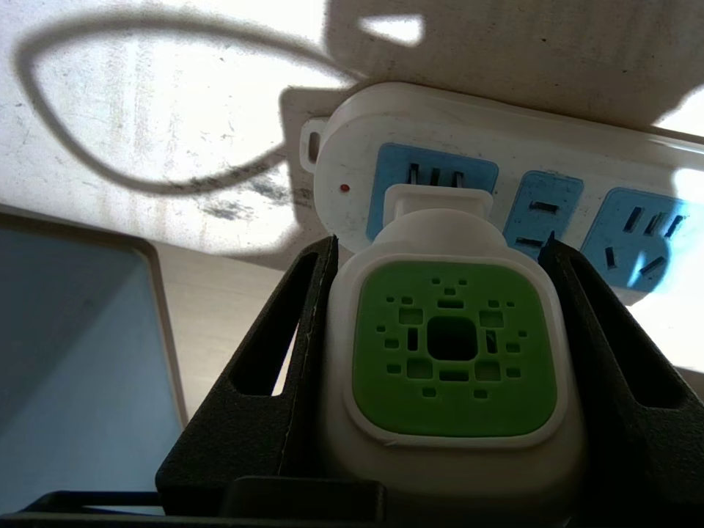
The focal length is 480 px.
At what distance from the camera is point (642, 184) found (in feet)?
0.469

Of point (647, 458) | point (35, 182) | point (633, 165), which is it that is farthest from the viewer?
point (35, 182)

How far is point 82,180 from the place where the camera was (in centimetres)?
20.8

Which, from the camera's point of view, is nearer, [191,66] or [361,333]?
[361,333]

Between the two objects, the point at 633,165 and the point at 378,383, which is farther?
the point at 633,165

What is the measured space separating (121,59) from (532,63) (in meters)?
0.140

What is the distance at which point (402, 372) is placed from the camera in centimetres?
8.3

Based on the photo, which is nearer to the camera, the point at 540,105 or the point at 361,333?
the point at 361,333

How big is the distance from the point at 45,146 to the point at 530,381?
0.661 ft

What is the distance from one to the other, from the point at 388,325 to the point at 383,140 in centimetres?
8.3

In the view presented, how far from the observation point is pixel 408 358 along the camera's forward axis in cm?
8.4

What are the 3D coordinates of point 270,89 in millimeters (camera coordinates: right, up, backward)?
(-28, 61, -172)

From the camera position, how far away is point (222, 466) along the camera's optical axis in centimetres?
6.9

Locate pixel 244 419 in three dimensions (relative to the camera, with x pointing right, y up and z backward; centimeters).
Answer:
(-1.7, -2.4, -7.7)

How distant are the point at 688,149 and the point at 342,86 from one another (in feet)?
0.383

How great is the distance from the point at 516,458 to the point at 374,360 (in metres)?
0.028

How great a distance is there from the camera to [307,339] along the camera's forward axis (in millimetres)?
91

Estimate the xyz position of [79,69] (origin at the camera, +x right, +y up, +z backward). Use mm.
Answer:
(-95, 68, -178)

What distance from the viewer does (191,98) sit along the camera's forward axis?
180 millimetres

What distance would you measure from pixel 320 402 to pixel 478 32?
12.5cm

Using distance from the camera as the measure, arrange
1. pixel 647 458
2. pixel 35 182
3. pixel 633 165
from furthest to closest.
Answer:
pixel 35 182 → pixel 633 165 → pixel 647 458

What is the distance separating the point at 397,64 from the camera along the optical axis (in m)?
0.159

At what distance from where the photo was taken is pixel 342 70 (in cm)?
16.3
